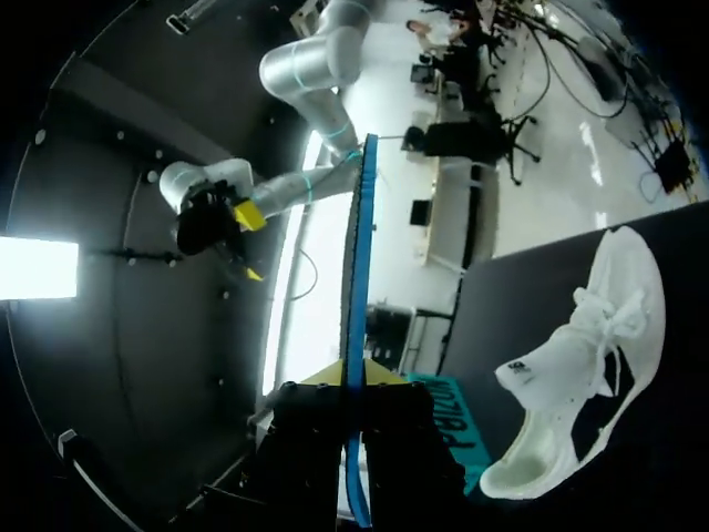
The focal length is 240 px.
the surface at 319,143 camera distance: 3.1 m
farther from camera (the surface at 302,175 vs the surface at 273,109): The surface at 273,109
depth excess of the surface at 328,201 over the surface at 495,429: 3.0 m
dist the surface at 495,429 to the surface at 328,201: 3.4 m
